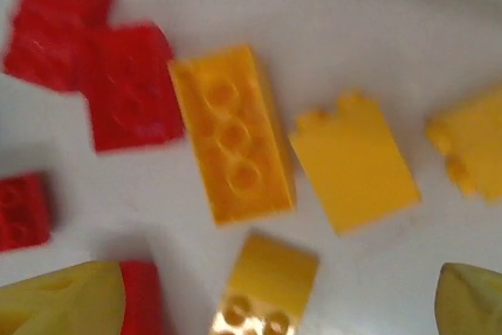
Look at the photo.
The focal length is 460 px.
**Viewing this image upside down (turned, not mirrored), which side of the yellow brick at [355, 166] is the yellow lego at [261, 308] on, right or left?**
right

**If a wiper moved leftward across the whole photo, which would it pass later, the yellow lego at [261, 308] or the yellow brick at [355, 166]?**
the yellow lego

